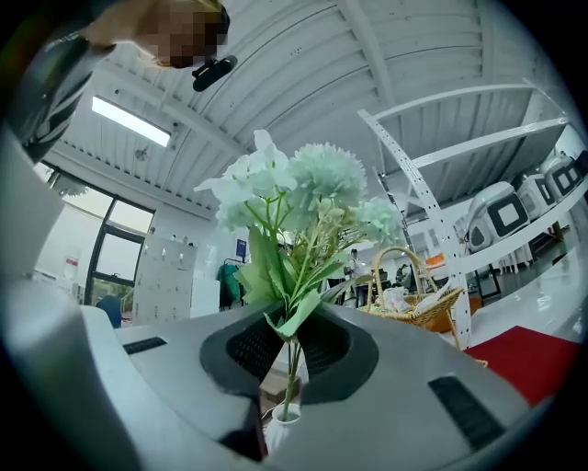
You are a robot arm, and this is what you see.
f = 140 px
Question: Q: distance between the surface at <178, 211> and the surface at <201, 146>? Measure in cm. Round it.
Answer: 153 cm

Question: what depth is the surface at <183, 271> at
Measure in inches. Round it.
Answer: 73 in

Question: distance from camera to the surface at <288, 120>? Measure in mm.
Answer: 1431 mm

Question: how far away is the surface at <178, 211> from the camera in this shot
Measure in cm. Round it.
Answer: 234 cm

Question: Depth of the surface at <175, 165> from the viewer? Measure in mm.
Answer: 1697 mm

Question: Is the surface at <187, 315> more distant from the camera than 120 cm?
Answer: yes

